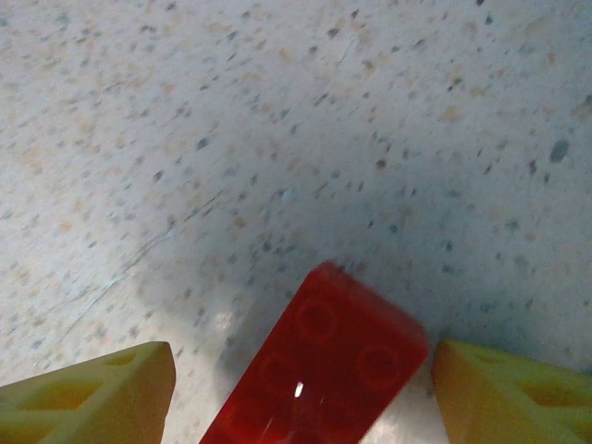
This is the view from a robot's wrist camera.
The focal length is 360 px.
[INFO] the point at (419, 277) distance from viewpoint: 95mm
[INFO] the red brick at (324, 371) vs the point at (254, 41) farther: The point at (254, 41)
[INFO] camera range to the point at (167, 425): 120mm
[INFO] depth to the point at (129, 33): 117mm
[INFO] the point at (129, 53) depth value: 117mm
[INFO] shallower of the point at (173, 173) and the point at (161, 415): The point at (161, 415)
